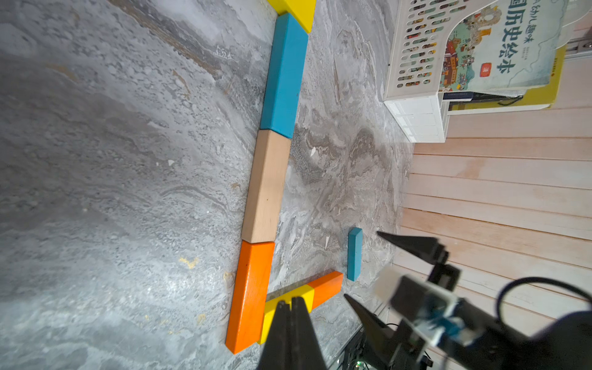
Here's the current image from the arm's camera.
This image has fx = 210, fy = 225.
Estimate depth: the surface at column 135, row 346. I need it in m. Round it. 0.13 meters or so.
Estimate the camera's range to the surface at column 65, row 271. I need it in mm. Roughly 100 millimeters.
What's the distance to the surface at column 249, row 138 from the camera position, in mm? The surface at column 249, row 138 sits about 173 millimeters away.
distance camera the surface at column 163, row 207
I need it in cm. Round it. Somewhere near 13 centimeters.
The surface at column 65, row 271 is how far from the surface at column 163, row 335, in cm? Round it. They're about 7 centimeters apart.
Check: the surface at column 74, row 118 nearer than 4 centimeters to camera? No.
